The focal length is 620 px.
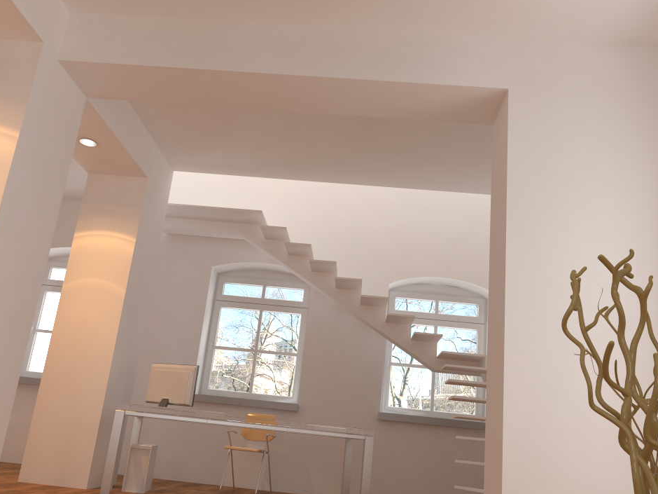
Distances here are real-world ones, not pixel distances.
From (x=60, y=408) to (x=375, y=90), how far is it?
4.01m

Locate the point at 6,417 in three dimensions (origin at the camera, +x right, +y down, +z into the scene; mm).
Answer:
(-2143, 1135, 4111)

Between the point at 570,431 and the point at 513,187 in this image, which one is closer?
the point at 570,431

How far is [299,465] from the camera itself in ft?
23.8

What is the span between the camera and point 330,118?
222 inches

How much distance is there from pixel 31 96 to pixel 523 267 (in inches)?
133

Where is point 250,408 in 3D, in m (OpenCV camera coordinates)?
(-0.94, 1.94, 7.47)

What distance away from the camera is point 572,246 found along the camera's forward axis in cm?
385

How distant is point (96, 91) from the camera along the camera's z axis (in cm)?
478

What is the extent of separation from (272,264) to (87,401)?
303cm

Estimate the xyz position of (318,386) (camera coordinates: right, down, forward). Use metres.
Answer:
(-0.13, 1.69, 7.52)

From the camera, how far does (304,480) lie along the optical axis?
283 inches

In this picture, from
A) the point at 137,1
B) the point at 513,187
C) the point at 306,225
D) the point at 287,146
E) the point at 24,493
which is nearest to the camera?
the point at 513,187

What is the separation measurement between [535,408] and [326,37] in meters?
2.81

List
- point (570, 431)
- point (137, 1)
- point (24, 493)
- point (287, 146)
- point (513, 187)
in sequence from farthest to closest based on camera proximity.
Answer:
1. point (287, 146)
2. point (24, 493)
3. point (137, 1)
4. point (513, 187)
5. point (570, 431)

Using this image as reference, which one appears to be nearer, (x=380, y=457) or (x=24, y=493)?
(x=24, y=493)

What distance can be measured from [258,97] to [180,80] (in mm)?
574

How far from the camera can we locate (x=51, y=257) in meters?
8.52

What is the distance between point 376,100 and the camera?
451 centimetres

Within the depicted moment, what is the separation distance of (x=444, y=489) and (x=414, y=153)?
386cm

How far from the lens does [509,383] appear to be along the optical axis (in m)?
3.61

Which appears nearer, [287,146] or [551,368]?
[551,368]

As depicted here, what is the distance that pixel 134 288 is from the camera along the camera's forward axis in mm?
6209
